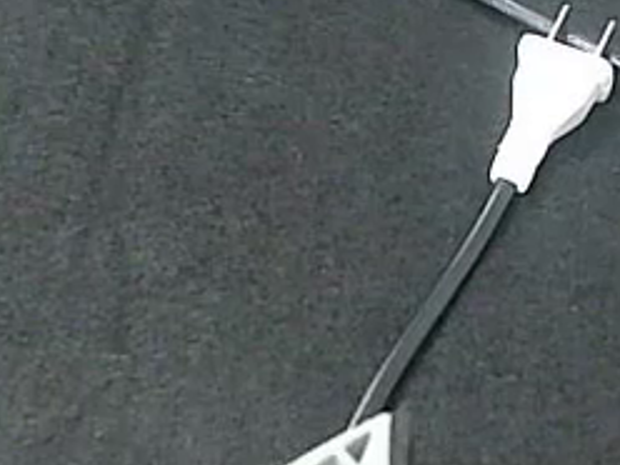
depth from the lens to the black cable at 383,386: 23.8 cm
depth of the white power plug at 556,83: 27.4 cm
